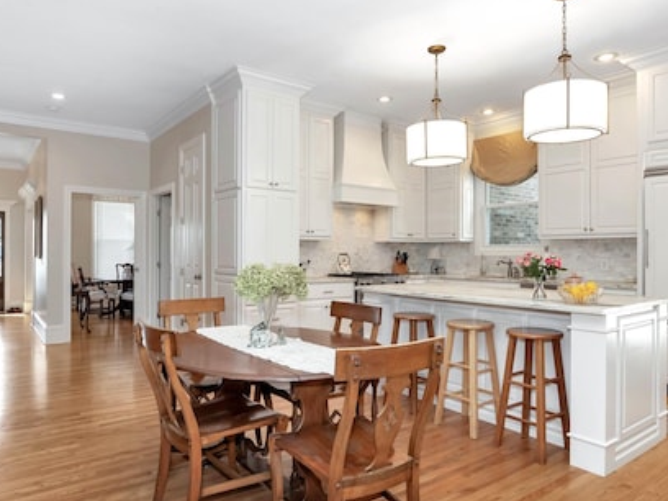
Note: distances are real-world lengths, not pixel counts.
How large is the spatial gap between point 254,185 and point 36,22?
6.66 feet

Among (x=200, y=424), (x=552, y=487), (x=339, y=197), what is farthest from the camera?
(x=339, y=197)

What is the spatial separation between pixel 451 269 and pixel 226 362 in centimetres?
494

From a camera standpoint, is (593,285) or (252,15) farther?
(252,15)

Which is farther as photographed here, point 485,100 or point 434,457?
point 485,100

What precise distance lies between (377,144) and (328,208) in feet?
3.46

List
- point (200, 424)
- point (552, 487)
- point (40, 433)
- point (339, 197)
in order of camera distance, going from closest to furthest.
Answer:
point (200, 424), point (552, 487), point (40, 433), point (339, 197)

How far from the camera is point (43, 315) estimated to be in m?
6.69

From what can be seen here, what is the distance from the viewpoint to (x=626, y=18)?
359cm

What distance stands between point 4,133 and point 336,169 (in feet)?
13.2

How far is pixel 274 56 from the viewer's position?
4.23 meters

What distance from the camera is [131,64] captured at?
4.43 meters

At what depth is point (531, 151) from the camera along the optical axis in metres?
5.67

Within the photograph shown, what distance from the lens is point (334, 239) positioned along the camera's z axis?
6.20 metres

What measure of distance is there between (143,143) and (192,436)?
5.72m

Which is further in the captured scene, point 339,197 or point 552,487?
point 339,197

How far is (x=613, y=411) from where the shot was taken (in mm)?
2813

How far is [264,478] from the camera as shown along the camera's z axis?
90.4 inches

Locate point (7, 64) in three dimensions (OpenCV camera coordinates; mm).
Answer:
(-2861, -1627, 4428)

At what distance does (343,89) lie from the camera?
201 inches

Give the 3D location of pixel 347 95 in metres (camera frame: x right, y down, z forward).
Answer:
(0.15, -1.62, 5.33)

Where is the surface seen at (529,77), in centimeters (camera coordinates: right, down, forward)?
(182, -160, 474)

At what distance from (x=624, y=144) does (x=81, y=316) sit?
800 centimetres
